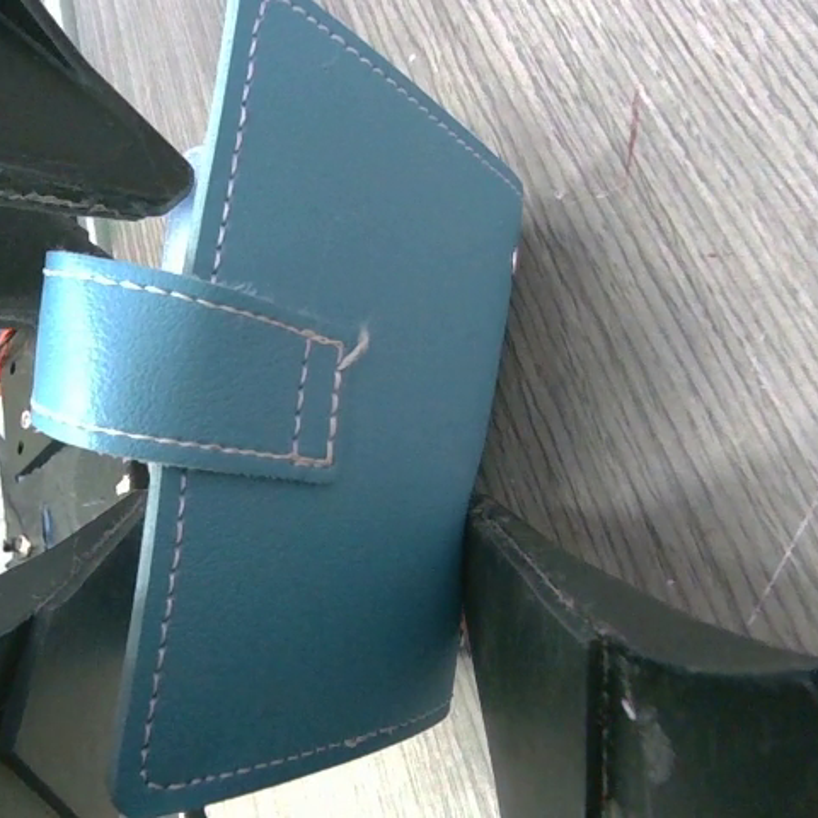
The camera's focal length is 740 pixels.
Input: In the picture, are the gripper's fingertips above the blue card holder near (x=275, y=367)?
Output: no
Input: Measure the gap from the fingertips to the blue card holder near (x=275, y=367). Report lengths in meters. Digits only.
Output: 0.064
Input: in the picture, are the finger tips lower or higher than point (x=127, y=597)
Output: higher
